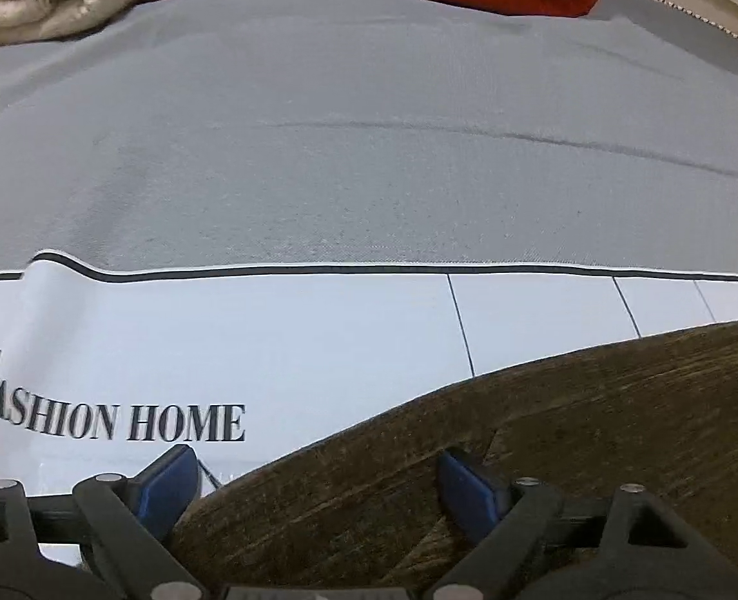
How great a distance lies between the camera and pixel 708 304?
0.238m

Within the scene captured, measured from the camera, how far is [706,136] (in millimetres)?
393

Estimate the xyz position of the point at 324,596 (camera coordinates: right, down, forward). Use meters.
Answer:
(-0.006, 0.041, 0.058)

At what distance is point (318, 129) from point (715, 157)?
15.10 inches

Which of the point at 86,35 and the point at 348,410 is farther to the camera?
the point at 86,35

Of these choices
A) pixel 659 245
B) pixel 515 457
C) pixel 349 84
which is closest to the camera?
pixel 515 457

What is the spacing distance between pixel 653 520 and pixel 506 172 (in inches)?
9.71

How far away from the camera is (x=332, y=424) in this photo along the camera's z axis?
0.176 meters

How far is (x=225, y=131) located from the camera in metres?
0.295

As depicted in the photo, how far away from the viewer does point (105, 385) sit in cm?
17.4

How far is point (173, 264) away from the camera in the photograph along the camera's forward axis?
0.723ft

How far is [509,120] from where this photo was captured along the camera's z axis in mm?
333

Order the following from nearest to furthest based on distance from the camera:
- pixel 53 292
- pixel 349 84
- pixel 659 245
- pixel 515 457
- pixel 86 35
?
pixel 515 457 → pixel 53 292 → pixel 659 245 → pixel 349 84 → pixel 86 35

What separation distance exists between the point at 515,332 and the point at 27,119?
40.8 centimetres

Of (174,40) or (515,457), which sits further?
(174,40)

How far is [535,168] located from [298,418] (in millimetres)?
227

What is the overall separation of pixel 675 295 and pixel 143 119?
37.0 centimetres

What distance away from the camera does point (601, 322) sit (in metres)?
0.220

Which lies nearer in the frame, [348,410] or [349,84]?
[348,410]

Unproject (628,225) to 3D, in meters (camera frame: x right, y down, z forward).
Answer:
(0.167, -0.050, 0.274)

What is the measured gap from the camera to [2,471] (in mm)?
141

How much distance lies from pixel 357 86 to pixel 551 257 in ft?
0.660

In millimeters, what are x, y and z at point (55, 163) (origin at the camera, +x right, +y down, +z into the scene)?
(-214, -101, 272)
